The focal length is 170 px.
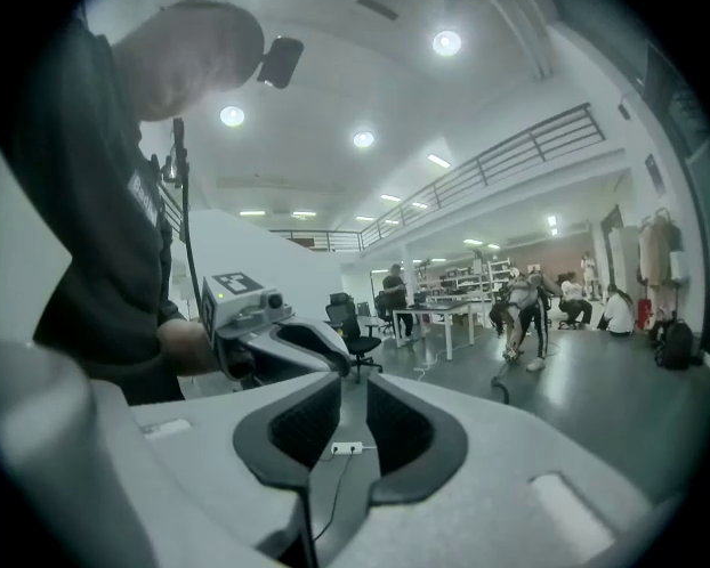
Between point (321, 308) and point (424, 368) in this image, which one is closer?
point (424, 368)

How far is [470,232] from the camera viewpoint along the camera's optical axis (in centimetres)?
356.7

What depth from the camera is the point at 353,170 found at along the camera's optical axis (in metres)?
4.920

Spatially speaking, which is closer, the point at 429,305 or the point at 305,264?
the point at 429,305

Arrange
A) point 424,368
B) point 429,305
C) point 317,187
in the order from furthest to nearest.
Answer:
point 317,187 → point 429,305 → point 424,368

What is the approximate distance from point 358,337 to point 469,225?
3.203m

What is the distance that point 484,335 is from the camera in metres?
2.402

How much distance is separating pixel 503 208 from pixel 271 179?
630.2 cm

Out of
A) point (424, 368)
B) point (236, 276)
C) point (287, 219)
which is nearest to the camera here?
point (236, 276)

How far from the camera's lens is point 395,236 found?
15.039 ft

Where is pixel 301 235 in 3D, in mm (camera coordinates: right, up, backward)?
(-1799, 1649, -5572)

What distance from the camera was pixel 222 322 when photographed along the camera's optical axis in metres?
0.160

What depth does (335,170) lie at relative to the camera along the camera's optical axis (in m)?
4.851

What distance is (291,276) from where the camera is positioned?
11.996 ft

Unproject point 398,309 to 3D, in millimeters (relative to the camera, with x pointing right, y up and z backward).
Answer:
(716, -419, -2733)

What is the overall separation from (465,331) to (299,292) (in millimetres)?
3502

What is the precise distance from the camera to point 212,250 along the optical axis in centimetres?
282.0

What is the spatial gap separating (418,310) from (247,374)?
2388mm

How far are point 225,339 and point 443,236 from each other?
4.573 meters

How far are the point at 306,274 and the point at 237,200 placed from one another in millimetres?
4832

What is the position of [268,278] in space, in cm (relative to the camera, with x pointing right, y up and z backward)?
(-178.9, 10.8, -334.6)

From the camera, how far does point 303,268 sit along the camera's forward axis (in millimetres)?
3872

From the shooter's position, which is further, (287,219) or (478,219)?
(287,219)
